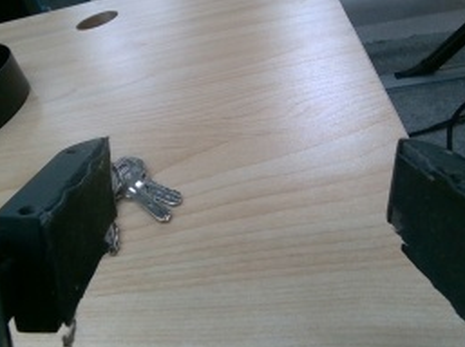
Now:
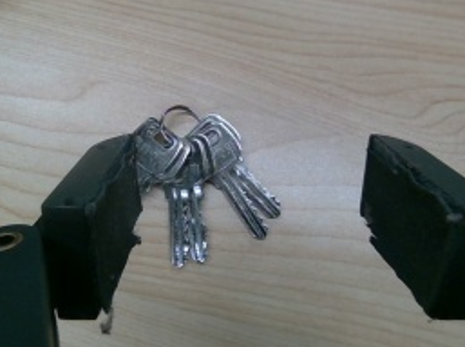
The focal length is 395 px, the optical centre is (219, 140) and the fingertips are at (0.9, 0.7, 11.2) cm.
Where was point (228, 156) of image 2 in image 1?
[134, 177]
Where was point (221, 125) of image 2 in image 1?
[131, 162]
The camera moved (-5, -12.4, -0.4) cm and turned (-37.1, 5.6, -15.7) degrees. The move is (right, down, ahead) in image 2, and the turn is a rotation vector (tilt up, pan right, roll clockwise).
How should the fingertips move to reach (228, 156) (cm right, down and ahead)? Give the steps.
In image 1: (134, 177)
Lens distortion: small
Corrected for the turn = (134, 177) rotated by (37.1, -5.6, 15.7) degrees = (103, -144)
Parallax in y = -144 - 156 = -300 px
Pixels from centre = -144 - 140 = -284 px
Depth = (focal length × move down - pixels from centre × move ahead) / parallax = (395 × (-12.4) - (-284) × (-0.4)) / (-300) = (-4898 - 113.6) / (-300) = -5011.6 / (-300) = 16.7 cm
Right of the camera = (x - centre x) × depth / focal length = (228 - 219) × 16.7 / 395 = 0.4 cm
Down from the camera = (y - centre y) × depth / focal length = (156 - 140) × 16.7 / 395 = 0.7 cm
Offset = (right, down, depth) - fingertips = (0.4, 0.7, 16.7) - (0.9, 0.7, 11.2) = (-0.5, 0.0, 5.5) cm
Between the fingers? no
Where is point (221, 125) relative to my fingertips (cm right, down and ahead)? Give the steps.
In image 1: (131, 162)
Lens distortion: small
Corrected for the turn = (131, 162) rotated by (37.1, -5.6, 15.7) degrees = (102, -168)
Parallax in y = -168 - 125 = -293 px
Pixels from centre = -168 - 140 = -308 px
Depth = (focal length × move down - pixels from centre × move ahead) / parallax = (395 × (-12.4) - (-308) × (-0.4)) / (-293) = (-4898 - 123.2) / (-293) = -5021.2 / (-293) = 17.1 cm
Right of the camera = (x - centre x) × depth / focal length = (221 - 219) × 17.1 / 395 = 0.1 cm
Down from the camera = (y - centre y) × depth / focal length = (125 - 140) × 17.1 / 395 = -0.6 cm
Offset = (right, down, depth) - fingertips = (0.1, -0.6, 17.1) - (0.9, 0.7, 11.2) = (-0.8, -1.3, 5.9) cm
Between the fingers? no
